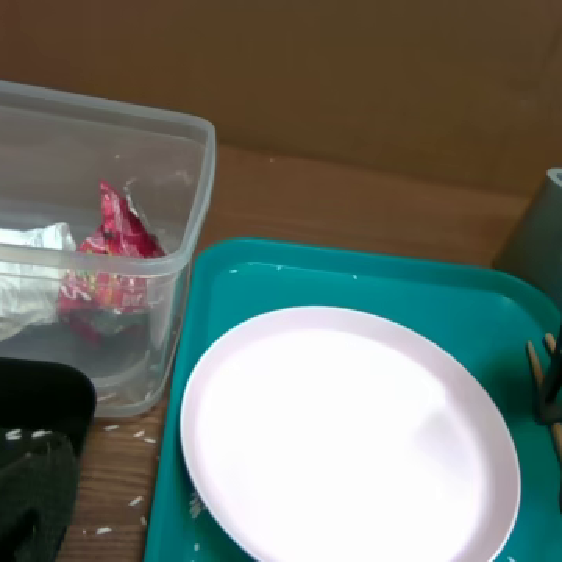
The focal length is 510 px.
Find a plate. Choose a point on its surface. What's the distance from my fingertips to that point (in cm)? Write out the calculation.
Where the fingertips would meet: at (316, 462), depth ≈ 9.5 cm
Plate: at (348, 444), depth ≈ 28.5 cm
Forward = object depth - fingertip depth = 28.5 - 9.5 = 19.0 cm
Right of the fingertips ≈ 1.6 cm
Down from the fingertips ≈ 5.7 cm
Straight-line distance = √(forward² + right² + down²) = √(19.0² + 1.6² + 5.7²) = 19.9 cm
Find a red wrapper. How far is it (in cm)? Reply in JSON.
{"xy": [103, 297], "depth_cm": 22.9}
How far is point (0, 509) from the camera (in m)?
0.073
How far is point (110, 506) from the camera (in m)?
0.236
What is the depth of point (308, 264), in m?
0.421
